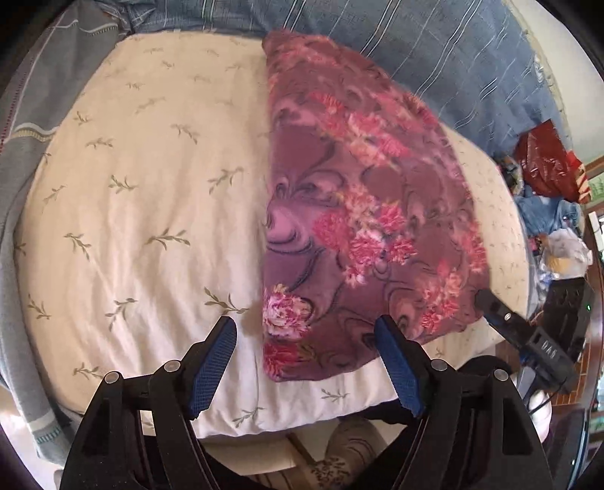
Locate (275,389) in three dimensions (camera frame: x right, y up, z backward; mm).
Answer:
(-18, -92, -140)

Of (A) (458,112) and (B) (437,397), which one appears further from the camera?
(A) (458,112)

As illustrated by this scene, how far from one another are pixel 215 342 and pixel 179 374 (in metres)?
0.024

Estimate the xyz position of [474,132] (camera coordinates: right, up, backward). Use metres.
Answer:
(0.429, 0.303, -0.402)

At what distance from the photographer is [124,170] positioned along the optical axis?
0.416 feet

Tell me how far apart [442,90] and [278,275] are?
0.500 m

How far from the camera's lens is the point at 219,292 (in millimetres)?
137

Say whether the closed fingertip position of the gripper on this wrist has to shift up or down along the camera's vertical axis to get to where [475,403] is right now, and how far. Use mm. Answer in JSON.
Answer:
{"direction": "down", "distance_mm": 20}

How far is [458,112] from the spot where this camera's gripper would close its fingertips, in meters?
0.546

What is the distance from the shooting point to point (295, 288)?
12.1 centimetres

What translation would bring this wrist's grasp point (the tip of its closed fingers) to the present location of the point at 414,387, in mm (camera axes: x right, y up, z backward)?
(38, -11, 67)

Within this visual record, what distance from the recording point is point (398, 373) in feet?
0.260

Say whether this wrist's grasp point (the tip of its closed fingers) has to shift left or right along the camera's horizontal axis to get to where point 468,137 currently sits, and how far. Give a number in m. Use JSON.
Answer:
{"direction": "right", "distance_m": 0.411}

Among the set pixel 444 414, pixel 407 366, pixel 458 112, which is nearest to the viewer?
pixel 444 414

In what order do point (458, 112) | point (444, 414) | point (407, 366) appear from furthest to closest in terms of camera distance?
point (458, 112) > point (407, 366) > point (444, 414)

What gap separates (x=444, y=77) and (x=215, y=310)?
54.0 centimetres

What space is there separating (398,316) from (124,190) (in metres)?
0.208

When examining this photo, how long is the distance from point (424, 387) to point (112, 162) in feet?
0.754

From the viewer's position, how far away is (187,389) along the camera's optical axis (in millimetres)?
61

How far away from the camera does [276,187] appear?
12.8 centimetres

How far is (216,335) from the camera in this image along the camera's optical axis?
92 millimetres

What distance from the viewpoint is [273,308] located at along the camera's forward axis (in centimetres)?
11.8

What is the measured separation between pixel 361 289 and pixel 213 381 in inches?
3.79

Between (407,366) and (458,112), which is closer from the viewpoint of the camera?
(407,366)

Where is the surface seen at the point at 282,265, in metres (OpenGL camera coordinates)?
(-0.010, -0.006, -0.121)

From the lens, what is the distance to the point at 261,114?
18.5cm

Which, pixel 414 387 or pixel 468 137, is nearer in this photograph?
pixel 414 387
